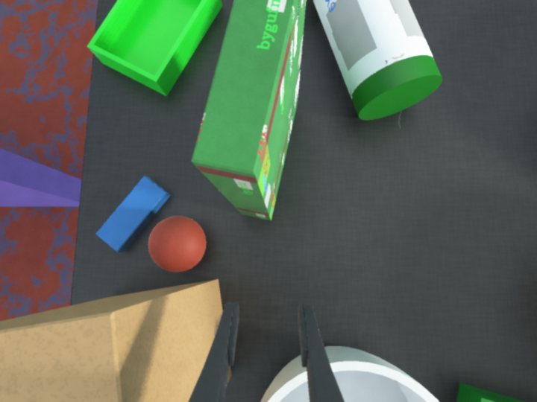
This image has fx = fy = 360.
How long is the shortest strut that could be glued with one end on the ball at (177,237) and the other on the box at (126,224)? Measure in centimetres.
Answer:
about 1.5 cm
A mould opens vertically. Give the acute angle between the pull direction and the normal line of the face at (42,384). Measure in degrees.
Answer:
about 0 deg
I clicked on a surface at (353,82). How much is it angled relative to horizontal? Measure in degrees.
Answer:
about 75 deg
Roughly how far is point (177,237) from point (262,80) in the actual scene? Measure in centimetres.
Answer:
about 14.1 cm
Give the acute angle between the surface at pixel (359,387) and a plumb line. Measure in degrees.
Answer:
about 90 deg
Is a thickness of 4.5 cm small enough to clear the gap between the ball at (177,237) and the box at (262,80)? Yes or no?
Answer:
no
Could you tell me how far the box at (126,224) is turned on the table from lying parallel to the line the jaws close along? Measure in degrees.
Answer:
about 53 deg
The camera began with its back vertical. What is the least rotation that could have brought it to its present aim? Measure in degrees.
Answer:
about 81 deg
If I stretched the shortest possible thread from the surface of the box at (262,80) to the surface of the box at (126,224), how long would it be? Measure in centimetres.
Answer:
about 5.8 cm
